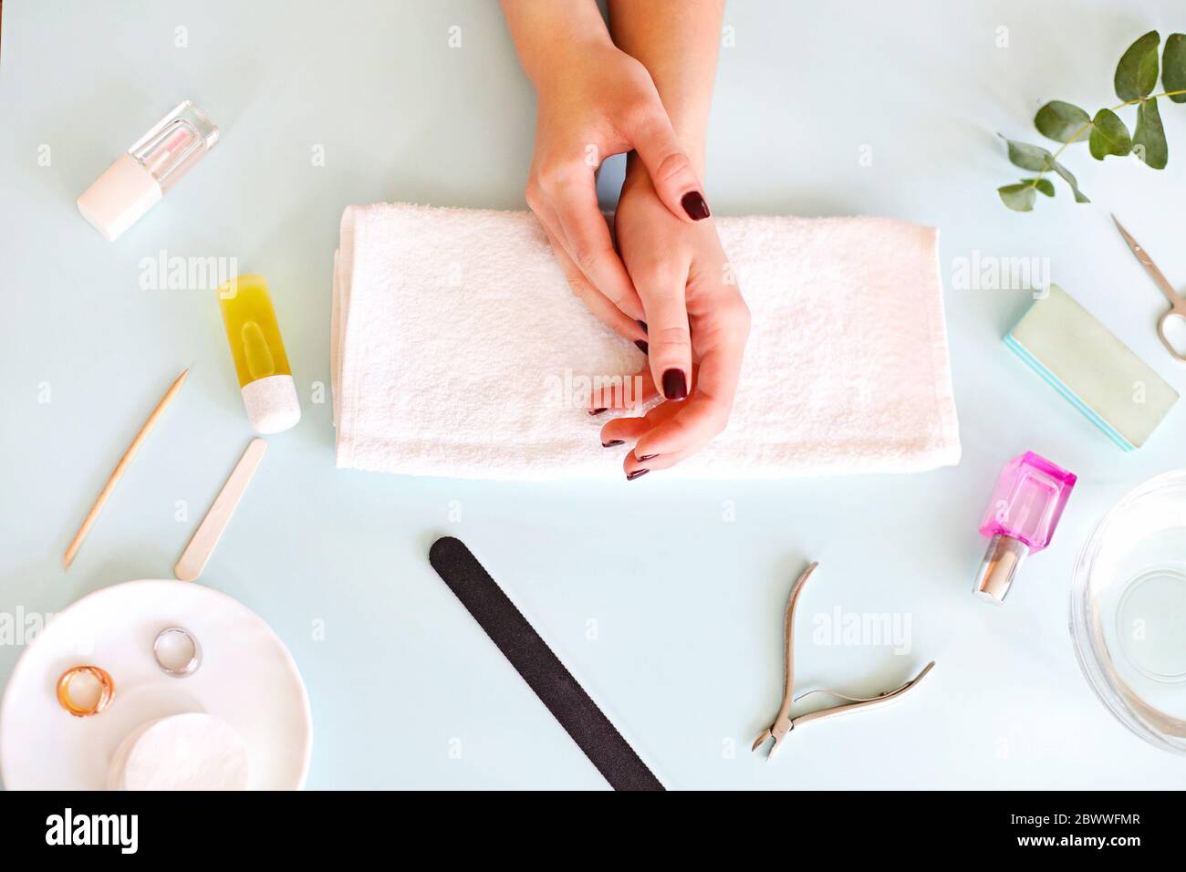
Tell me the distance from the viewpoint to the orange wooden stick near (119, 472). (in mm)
about 619 mm

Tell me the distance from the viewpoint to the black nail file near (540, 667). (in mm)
about 629 mm

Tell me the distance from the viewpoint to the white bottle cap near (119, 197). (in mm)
about 627 mm

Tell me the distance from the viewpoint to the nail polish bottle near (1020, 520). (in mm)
about 655 mm

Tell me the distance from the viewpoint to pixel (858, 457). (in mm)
about 645 mm

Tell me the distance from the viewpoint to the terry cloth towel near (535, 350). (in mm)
about 635 mm

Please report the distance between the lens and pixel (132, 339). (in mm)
about 632 mm

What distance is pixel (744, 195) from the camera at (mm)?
about 681 mm

